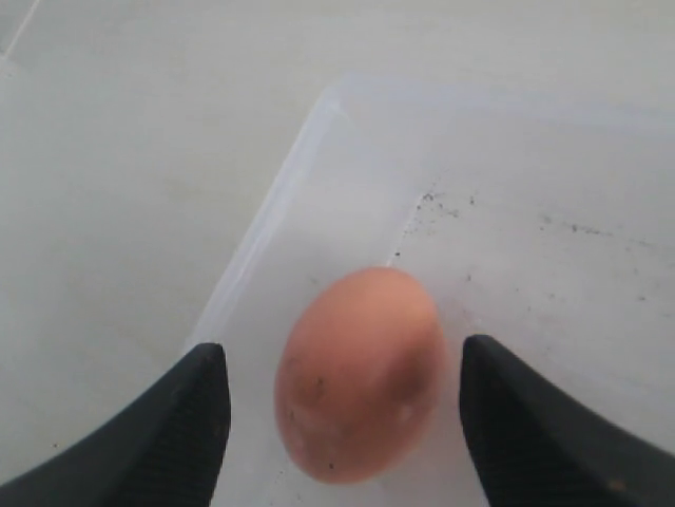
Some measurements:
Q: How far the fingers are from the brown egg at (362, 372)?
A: 0.7 centimetres.
